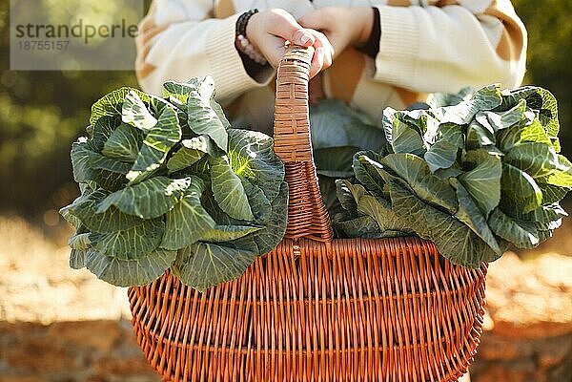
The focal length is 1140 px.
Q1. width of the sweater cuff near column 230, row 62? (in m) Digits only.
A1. 0.09

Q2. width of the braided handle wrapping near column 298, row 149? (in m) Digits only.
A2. 0.04

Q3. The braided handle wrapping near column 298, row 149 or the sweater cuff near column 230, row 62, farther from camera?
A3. sweater cuff

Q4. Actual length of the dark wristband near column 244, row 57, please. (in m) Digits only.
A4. 0.08

